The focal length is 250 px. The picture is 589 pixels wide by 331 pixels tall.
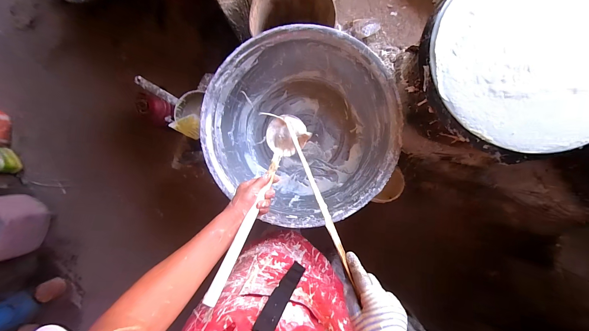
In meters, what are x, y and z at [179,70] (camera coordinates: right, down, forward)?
(-0.707, -0.588, 1.548)

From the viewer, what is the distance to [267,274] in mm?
534

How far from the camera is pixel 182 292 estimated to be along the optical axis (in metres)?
0.380

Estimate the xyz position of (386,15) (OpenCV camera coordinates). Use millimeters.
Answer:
(475, -780, 1303)

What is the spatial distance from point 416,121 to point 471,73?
192mm

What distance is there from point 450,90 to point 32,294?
2.249 meters

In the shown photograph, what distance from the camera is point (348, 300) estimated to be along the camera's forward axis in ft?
1.294

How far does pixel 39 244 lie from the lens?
153.6 centimetres

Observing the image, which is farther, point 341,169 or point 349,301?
point 341,169

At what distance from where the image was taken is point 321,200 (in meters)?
0.458

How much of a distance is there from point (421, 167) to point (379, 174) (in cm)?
70.9

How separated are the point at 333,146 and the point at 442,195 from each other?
2.881ft

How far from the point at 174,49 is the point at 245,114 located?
1026 mm

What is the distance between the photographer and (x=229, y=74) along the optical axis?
0.696 meters

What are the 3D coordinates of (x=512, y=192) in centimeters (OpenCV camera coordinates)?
(73.5, 9.2, 84.9)

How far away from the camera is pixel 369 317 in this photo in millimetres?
365

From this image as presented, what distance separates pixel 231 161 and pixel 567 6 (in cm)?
79.9

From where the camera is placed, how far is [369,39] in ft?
4.192

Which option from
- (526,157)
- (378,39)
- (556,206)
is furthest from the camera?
(378,39)

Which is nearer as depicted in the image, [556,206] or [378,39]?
[556,206]

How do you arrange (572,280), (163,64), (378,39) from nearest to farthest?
1. (572,280)
2. (378,39)
3. (163,64)

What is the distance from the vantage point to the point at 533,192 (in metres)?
0.762

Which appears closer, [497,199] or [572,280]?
[572,280]
